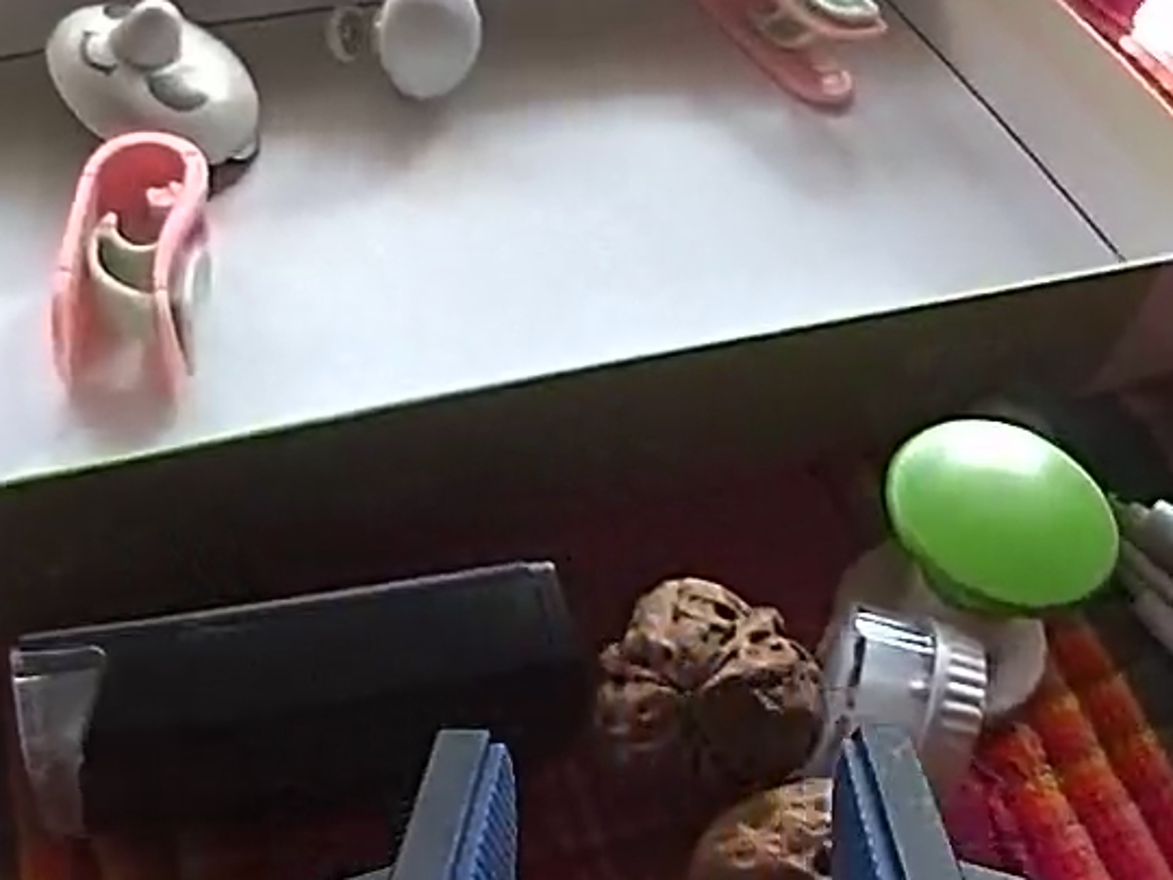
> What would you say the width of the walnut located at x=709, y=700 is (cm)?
Around 2.6 cm
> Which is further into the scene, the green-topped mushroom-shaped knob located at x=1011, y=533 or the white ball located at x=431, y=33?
The white ball
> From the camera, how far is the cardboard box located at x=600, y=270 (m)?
Around 0.237 m
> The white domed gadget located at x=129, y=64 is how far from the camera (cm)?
Around 21.9 cm
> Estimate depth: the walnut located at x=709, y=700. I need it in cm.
Around 15.0 cm
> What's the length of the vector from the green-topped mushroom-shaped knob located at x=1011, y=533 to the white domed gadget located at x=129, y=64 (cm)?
Around 16.8 cm
